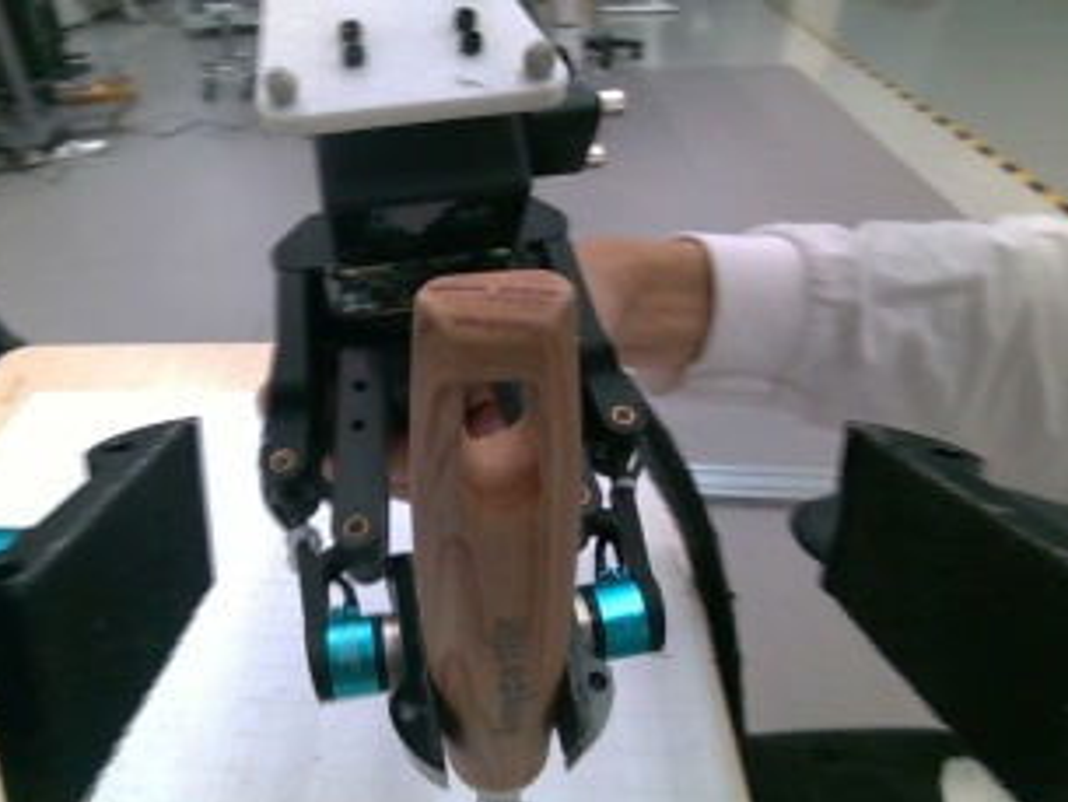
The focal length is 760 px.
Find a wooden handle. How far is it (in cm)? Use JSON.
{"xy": [495, 485], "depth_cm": 9.0}
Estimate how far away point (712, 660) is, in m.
0.405
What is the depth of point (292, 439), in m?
0.204
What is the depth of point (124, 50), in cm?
410.8
